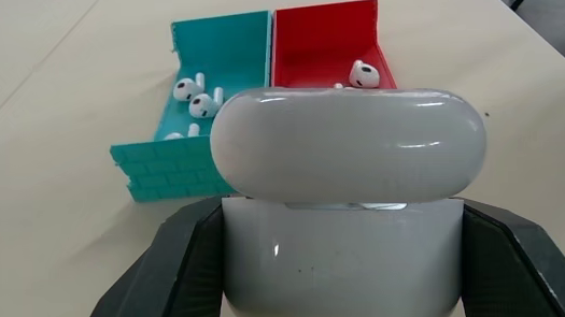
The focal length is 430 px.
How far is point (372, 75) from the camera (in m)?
0.306
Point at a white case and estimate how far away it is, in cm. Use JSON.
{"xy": [345, 216], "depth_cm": 8.4}
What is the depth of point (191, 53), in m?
0.357
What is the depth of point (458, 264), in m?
0.085
